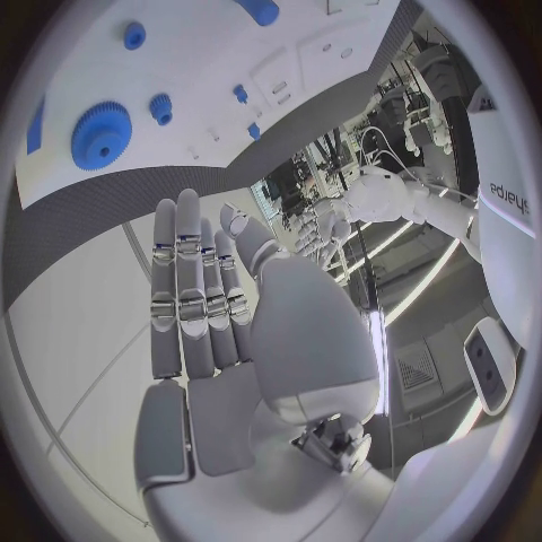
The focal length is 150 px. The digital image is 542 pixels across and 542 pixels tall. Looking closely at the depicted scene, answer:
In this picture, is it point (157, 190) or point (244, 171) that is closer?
point (157, 190)

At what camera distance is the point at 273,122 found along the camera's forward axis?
283mm

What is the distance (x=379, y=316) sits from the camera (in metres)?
0.577

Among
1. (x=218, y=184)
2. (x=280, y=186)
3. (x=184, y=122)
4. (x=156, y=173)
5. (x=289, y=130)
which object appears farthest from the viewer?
(x=280, y=186)

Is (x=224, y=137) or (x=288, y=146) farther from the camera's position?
(x=288, y=146)

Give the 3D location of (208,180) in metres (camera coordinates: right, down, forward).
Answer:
(-0.159, -0.201, 0.379)

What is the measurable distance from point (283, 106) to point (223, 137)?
0.130 metres

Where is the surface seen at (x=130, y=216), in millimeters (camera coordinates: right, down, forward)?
(-287, -93, 242)

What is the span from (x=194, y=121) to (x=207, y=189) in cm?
28.5

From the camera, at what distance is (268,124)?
0.282 m

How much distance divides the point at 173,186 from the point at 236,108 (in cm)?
19.5

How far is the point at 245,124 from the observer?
0.241 meters

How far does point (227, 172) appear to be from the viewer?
41.5 cm

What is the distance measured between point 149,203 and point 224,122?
0.693 ft

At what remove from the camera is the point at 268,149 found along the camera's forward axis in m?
0.429

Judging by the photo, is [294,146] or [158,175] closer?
[158,175]

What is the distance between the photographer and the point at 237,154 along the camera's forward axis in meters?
0.342

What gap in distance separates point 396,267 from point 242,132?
150.15 inches

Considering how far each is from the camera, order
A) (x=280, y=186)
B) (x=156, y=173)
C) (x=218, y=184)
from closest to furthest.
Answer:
1. (x=156, y=173)
2. (x=218, y=184)
3. (x=280, y=186)

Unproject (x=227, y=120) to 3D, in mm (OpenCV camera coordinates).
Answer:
(-63, -197, 201)

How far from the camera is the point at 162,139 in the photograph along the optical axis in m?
0.147

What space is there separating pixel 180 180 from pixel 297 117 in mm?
316

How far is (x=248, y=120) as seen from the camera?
0.233 metres
